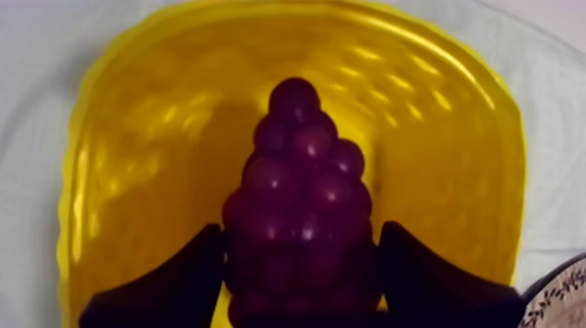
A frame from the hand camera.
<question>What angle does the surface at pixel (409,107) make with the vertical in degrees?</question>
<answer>roughly 11°</answer>
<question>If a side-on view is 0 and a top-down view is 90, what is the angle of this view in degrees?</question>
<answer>roughly 85°</answer>
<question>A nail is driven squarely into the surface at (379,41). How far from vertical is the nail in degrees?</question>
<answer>roughly 86°</answer>
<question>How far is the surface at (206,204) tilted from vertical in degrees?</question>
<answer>roughly 87°</answer>
